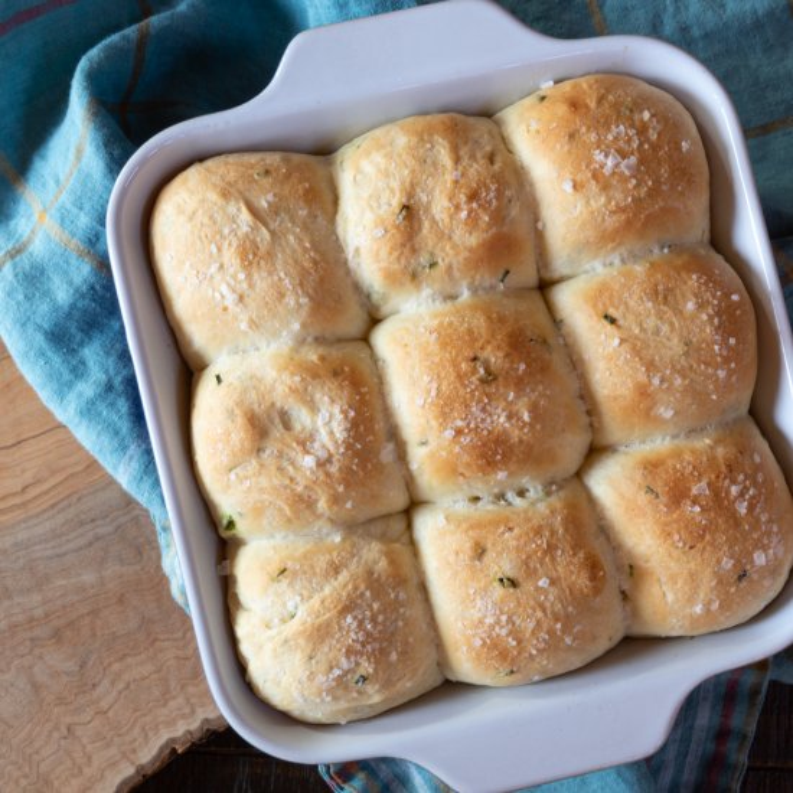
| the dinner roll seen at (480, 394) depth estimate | 0.521 m |
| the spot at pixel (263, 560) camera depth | 0.530 m |
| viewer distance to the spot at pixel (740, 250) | 0.552 m |
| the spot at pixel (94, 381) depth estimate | 0.592 m |
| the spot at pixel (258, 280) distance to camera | 0.526 m |
